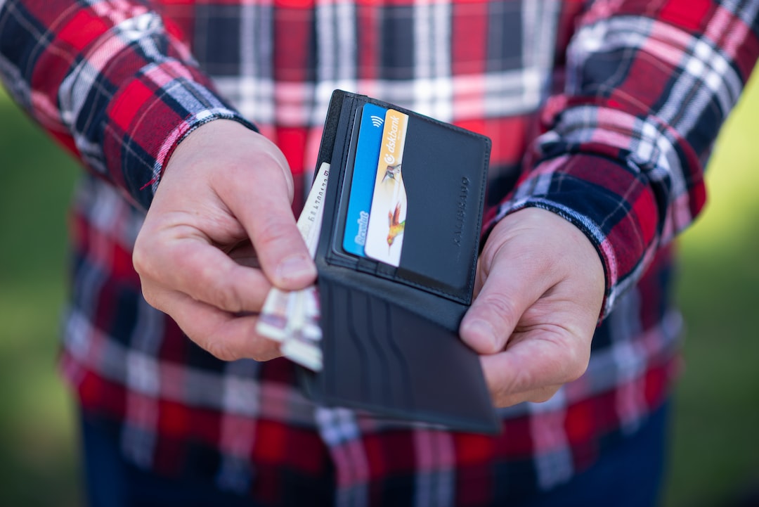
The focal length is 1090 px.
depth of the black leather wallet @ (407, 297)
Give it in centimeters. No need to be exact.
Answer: 59
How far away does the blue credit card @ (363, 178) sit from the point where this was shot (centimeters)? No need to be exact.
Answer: 61
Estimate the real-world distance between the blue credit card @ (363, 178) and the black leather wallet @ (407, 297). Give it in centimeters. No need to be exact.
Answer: 7
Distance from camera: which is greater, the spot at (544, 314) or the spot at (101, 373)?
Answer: spot at (101, 373)
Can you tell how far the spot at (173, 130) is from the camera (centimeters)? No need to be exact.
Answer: 60
